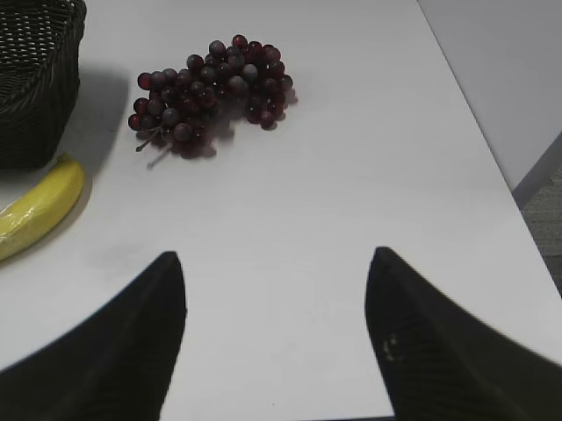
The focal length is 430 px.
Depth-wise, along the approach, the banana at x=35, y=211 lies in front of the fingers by 0.224 meters.
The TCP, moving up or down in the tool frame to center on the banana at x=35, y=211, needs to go 0.087 meters down.
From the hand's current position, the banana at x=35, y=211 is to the left.
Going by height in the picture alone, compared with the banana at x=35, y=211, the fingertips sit lower.
